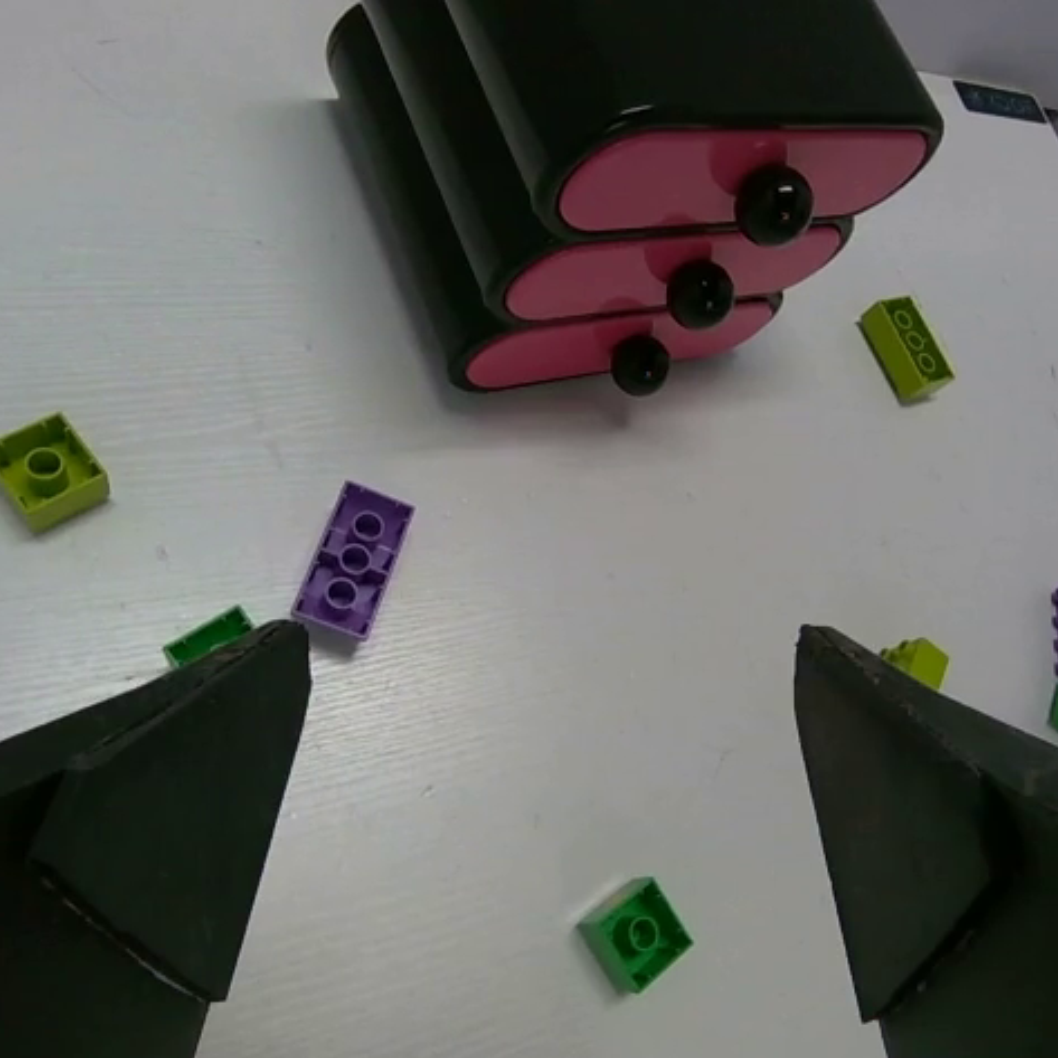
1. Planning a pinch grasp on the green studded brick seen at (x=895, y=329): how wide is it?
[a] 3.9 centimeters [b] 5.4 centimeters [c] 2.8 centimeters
a
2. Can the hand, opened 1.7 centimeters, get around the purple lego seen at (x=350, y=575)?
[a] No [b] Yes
a
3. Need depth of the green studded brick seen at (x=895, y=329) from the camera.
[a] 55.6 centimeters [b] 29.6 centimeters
a
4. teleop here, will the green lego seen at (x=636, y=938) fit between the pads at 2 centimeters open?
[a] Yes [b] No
b
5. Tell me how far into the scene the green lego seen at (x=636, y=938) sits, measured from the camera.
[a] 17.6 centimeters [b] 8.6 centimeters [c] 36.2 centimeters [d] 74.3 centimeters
c
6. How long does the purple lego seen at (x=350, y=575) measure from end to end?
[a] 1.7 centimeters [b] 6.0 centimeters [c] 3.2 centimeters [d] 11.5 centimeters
b
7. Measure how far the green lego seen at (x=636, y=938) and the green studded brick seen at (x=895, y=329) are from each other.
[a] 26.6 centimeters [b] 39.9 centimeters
b
